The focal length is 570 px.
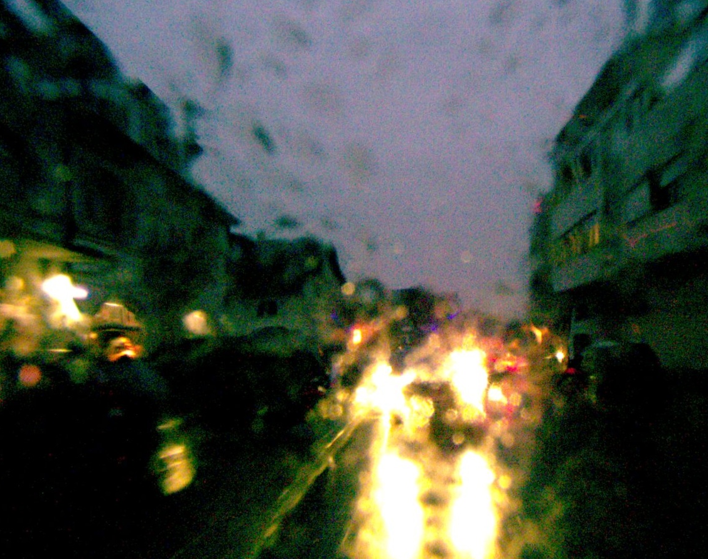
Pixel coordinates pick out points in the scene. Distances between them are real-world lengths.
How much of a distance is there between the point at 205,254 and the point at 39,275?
11.3 metres

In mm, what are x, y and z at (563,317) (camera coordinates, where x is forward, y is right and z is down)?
(33157, 12644, 2235)

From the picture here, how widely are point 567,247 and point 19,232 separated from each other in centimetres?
2076

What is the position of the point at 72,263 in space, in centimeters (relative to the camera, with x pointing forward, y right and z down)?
(1319, -593, -26)

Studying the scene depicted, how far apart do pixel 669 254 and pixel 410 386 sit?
870 cm

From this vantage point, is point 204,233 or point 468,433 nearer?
point 468,433

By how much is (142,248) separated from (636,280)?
1617 cm

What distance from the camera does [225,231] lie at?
26.2 metres

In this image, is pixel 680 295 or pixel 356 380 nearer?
pixel 680 295

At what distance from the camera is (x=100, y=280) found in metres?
15.6

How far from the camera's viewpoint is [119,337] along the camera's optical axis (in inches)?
727

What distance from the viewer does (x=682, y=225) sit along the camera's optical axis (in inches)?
557

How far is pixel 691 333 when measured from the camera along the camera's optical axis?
15.0 m

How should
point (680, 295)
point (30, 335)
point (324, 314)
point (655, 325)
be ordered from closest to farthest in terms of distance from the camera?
point (30, 335) < point (680, 295) < point (655, 325) < point (324, 314)

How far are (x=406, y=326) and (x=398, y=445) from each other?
2145 inches

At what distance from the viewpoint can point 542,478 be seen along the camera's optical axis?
6.74 meters

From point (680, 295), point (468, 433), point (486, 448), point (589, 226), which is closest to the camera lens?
point (486, 448)

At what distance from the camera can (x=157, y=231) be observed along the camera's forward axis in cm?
1910

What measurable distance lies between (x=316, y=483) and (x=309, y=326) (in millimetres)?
33034

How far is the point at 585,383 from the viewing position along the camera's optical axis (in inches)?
525

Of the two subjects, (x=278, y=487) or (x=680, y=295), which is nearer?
(x=278, y=487)

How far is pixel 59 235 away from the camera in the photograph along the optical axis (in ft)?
46.3

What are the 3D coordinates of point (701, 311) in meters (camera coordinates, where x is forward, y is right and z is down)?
(14.54, 9.40, 0.81)
